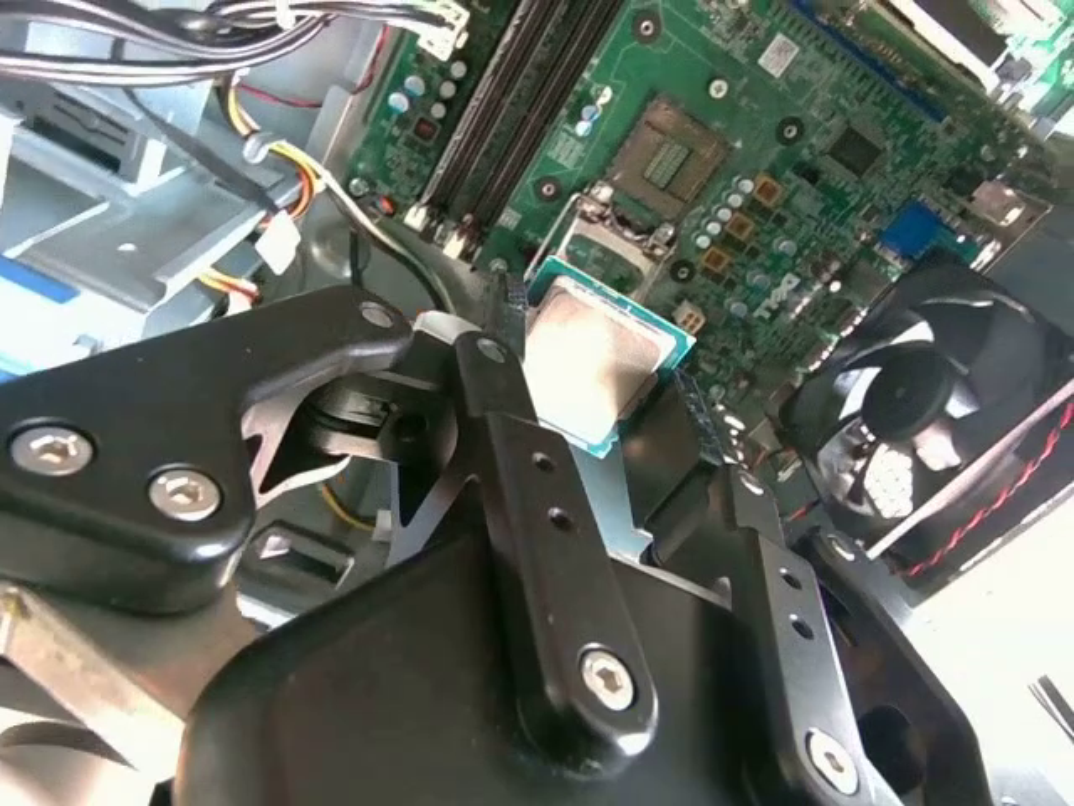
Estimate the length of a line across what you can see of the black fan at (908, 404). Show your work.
Real size: about 9.2 cm
Endpoints: (820, 492), (1013, 300)
Apparent size = sqrt((1013 - 820)^2 + (492 - 300)^2) = 272 px
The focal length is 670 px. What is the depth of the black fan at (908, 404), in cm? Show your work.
Distance from the camera = focal length * real size / apparent size = 670 * 9.2 / 272 = 22.7 cm
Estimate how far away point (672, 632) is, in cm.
8.4
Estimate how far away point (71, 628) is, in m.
0.061
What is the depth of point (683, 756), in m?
0.069
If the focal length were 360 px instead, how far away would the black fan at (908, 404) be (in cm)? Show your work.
Distance from the camera = focal length * real size / apparent size = 360 * 9.2 / 272 = 12.2 cm
